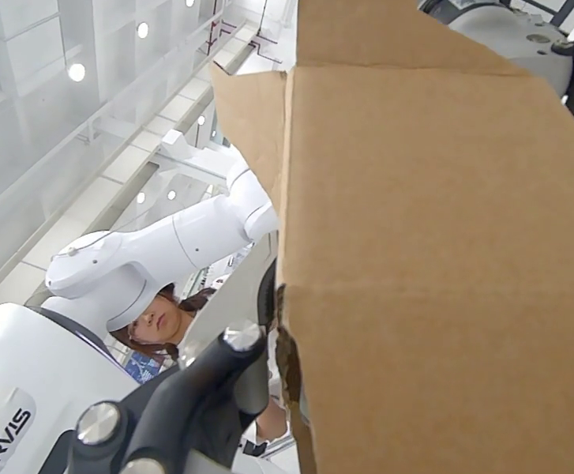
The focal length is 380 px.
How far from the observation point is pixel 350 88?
10.2cm

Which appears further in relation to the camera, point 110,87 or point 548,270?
point 110,87

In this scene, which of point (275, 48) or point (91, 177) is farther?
point (275, 48)

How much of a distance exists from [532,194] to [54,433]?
0.441 meters

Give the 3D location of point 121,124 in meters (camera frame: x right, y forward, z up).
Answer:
(-2.452, 5.630, 1.699)

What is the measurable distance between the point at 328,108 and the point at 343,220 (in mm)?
40

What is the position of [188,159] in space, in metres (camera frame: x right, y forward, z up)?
(-1.480, 5.778, 1.205)

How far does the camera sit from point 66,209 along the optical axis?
200.60 inches

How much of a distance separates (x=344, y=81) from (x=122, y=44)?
19.909 ft

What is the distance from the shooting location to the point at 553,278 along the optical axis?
6.3 centimetres

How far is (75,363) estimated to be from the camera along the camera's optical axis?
419mm

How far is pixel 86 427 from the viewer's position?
0.241 ft

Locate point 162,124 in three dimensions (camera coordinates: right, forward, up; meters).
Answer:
(-1.978, 6.052, 1.832)

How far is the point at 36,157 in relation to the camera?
15.154 feet

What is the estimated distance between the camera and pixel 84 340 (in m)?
0.457

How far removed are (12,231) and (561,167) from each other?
221.67 inches

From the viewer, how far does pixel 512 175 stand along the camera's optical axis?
8.0 cm

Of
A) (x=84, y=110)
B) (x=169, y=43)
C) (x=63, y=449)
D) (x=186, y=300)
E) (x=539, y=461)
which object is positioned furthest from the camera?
(x=169, y=43)

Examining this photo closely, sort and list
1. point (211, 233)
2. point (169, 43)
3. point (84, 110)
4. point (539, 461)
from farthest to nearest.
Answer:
point (169, 43) > point (84, 110) > point (211, 233) > point (539, 461)

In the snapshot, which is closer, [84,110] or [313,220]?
[313,220]

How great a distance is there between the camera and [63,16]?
173.83 inches

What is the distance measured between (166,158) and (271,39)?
258.9cm

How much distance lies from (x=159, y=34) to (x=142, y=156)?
6.151ft
